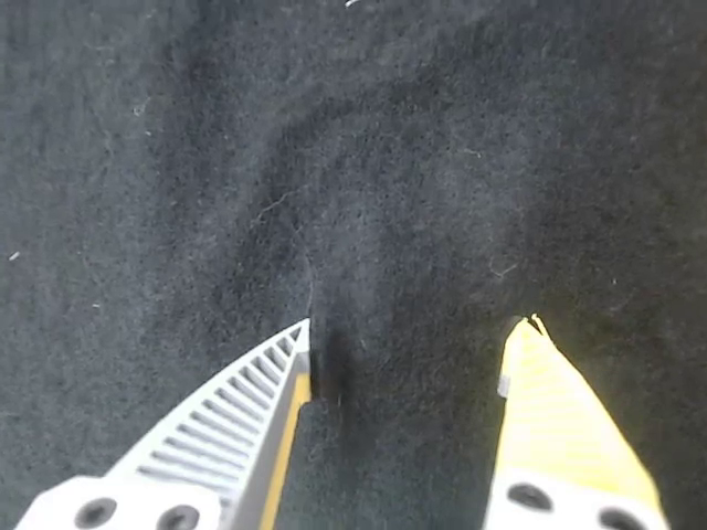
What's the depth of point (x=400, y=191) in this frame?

0.13 m

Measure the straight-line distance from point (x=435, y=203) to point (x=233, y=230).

0.05 m

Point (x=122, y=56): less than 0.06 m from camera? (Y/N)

N

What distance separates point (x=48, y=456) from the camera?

0.14 m

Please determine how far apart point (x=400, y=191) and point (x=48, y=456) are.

0.12 m

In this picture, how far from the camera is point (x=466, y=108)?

0.13 m

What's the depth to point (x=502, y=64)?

0.13 m

